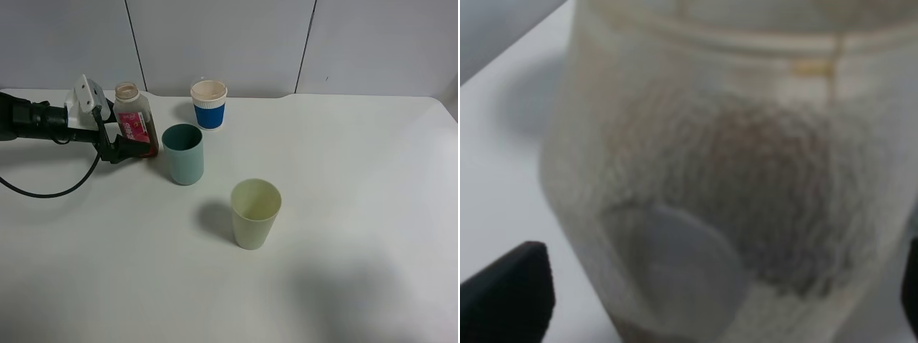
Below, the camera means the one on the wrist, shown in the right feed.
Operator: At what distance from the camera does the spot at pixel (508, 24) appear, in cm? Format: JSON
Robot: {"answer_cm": 17.6}
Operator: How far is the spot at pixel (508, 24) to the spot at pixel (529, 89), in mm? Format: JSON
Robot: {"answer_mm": 37}
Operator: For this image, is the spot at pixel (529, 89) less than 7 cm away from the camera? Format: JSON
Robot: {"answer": false}
